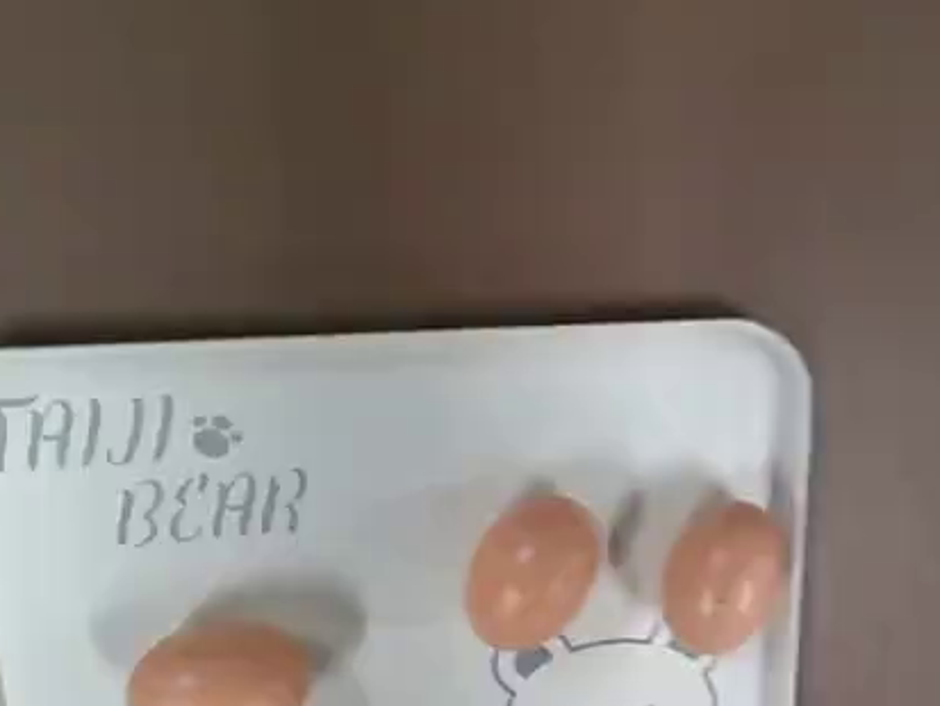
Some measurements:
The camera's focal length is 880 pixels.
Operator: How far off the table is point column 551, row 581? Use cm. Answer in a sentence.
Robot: Its height is 3.3 centimetres.
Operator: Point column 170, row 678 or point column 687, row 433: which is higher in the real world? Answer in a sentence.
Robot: It's point column 170, row 678.
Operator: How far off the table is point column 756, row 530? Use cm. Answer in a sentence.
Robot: It's 2.3 centimetres up.
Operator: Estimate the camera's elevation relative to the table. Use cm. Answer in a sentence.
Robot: It's 31.0 centimetres up.
